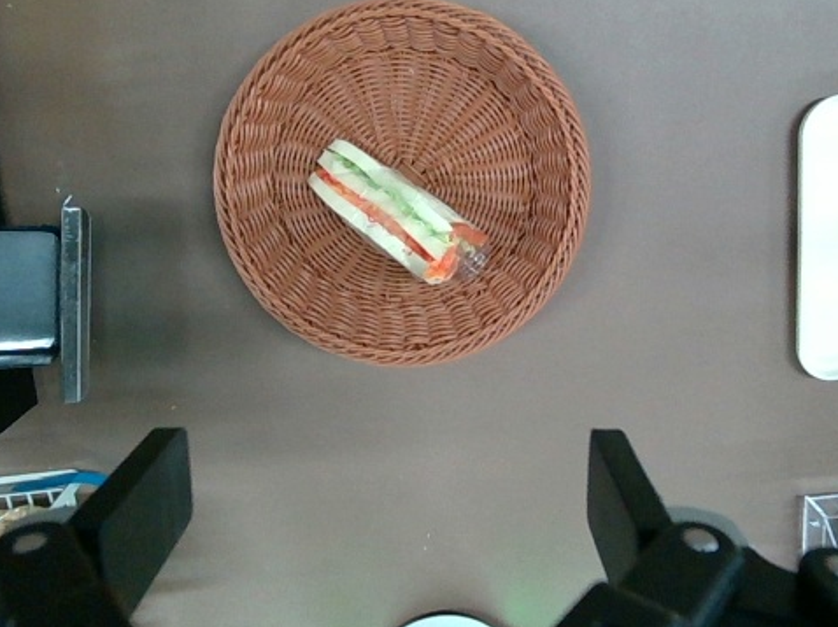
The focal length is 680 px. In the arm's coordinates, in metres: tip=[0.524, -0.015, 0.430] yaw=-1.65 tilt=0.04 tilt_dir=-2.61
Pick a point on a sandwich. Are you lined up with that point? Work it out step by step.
Sandwich: pixel (397, 211)
Spot straight below the gripper: (413, 203)
Error right in the picture ≈ -0.012 m
Error up in the picture ≈ -0.006 m
Picture right, in the arm's axes = (cos(yaw), sin(yaw)) = (cos(-1.65), sin(-1.65)) = (-0.079, -0.997)
Picture up, in the arm's axes = (-sin(yaw), cos(yaw)) = (0.997, -0.079)
Move = error right × picture right + error up × picture up = -0.012 × (-0.079, -0.997) + (-0.006) × (0.997, -0.079) = (-0.005, 0.012) m
Goal = tip + move = (0.524, -0.015) + (-0.005, 0.012) = (0.519, -0.003) m
Length of the move = √((-0.005)² + 0.012²) = 0.013 m
Lined up (within 0.02 m)? 0.013 < 0.02, so yes
